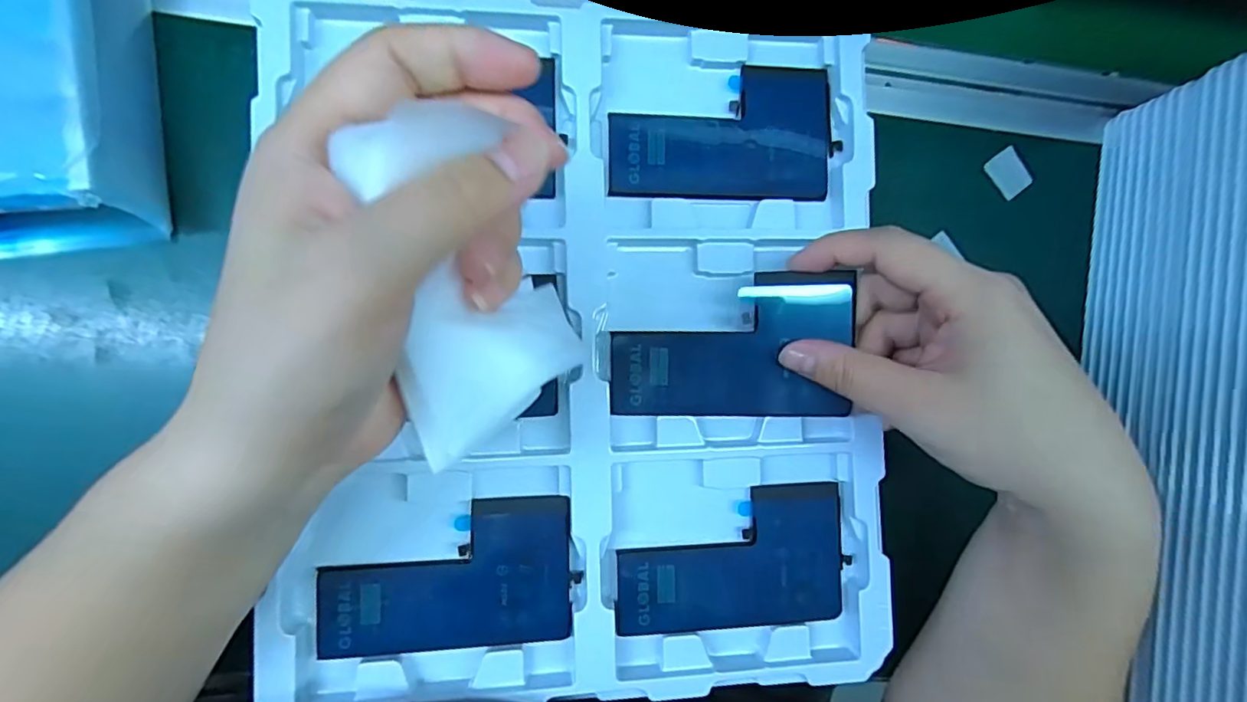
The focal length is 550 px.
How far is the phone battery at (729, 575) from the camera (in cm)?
26.4
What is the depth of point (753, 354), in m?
0.248
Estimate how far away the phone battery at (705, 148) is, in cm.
27.1
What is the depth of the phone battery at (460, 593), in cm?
24.8
